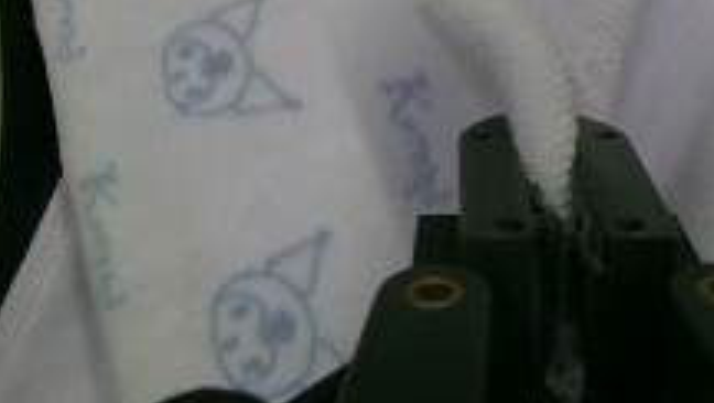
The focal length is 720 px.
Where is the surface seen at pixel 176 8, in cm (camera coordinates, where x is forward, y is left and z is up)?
(18.1, 4.3, 4.8)

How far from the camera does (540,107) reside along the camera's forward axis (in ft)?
0.306

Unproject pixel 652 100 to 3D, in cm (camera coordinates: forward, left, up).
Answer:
(12.5, -5.5, 1.8)

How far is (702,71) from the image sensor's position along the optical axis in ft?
0.402

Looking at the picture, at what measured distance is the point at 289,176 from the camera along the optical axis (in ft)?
0.582

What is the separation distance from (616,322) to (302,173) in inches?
4.41

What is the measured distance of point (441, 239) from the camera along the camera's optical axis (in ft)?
0.292

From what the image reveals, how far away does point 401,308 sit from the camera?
0.229 feet

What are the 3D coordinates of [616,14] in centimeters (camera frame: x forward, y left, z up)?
(11.3, -4.3, 3.1)

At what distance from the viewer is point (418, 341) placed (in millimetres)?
65

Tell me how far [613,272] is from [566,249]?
1.2 centimetres

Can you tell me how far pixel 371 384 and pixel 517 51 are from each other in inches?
2.20

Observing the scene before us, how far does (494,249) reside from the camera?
76 mm

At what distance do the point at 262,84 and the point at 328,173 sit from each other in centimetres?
2.7

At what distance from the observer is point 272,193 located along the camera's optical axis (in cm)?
17.8

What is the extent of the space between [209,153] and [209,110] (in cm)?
1.0

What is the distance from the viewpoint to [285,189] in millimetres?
177
